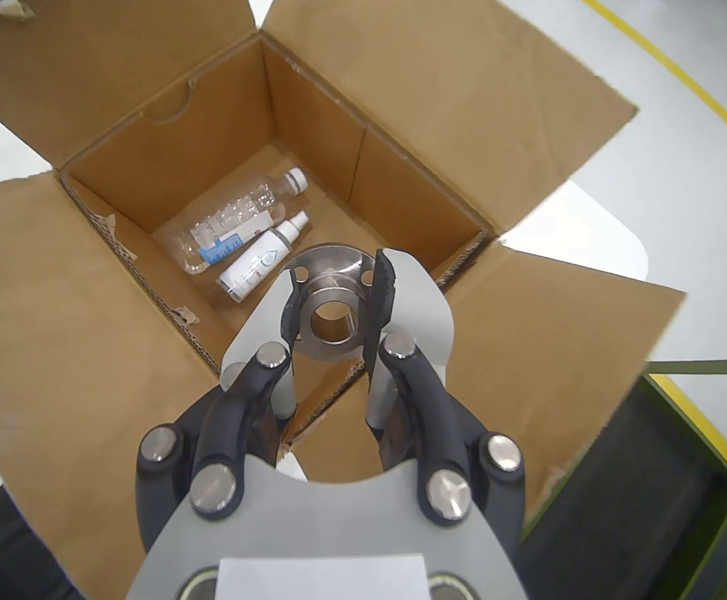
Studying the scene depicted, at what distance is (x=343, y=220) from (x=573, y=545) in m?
0.710

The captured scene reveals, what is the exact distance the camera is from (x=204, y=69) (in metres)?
0.246

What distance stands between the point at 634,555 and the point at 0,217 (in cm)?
103.3

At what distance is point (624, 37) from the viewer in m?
1.408

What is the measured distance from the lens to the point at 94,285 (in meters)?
0.194

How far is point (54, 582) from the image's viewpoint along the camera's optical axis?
46.3cm

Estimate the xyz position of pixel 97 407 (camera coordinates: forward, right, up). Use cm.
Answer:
(16.9, -15.7, -6.4)

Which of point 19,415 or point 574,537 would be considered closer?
point 19,415

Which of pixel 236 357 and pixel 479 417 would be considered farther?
pixel 479 417

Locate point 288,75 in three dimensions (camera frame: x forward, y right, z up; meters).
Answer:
(0.287, -0.077, 0.225)

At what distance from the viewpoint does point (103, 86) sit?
195 millimetres

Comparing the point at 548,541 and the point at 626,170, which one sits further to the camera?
the point at 626,170

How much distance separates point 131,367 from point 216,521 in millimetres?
182

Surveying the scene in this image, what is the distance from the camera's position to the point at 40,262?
0.184 m

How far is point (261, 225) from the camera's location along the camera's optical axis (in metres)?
0.343

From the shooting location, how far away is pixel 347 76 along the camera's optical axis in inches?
10.16

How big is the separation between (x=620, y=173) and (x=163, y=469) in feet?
5.641

